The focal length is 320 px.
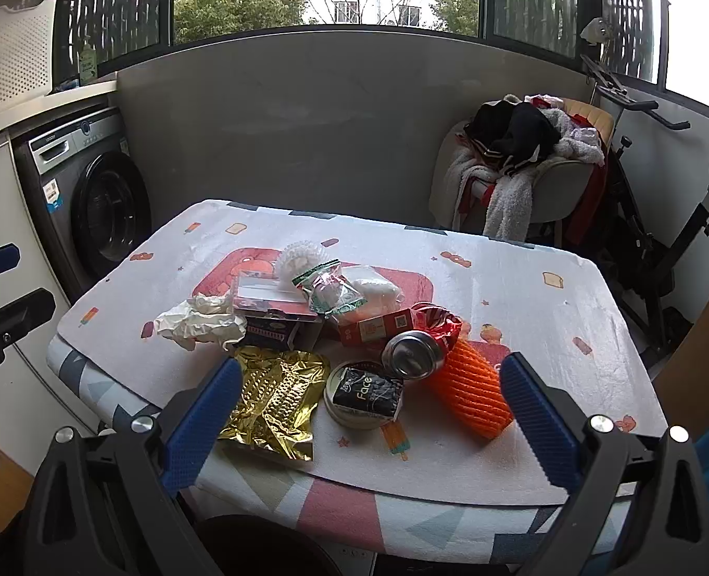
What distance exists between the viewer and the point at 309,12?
96.6 centimetres

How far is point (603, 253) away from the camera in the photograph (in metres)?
1.124

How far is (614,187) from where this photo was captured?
92.6cm

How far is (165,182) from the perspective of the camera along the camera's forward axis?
1166mm

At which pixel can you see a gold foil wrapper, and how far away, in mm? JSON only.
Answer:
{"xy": [275, 401], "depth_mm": 309}

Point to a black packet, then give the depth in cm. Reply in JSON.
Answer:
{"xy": [366, 391], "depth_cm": 30.7}

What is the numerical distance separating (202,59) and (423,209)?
3.890 feet

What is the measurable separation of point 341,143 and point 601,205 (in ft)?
3.652

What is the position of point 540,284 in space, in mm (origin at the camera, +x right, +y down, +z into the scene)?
(323, -2, 493)

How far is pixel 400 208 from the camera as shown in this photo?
145.0 cm

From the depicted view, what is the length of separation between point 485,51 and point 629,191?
0.854m

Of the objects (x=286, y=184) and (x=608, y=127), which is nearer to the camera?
(x=608, y=127)

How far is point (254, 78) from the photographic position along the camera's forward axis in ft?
3.223

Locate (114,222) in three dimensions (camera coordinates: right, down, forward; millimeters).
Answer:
(-928, -232, 957)

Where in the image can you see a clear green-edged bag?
[328, 290]

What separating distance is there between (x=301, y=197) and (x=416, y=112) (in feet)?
2.021

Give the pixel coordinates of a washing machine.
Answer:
(96,200)

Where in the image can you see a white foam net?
(299, 256)

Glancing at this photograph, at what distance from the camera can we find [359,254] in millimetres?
575

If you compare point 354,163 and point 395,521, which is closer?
point 395,521

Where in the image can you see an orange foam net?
(473, 394)

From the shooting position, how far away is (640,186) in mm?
997
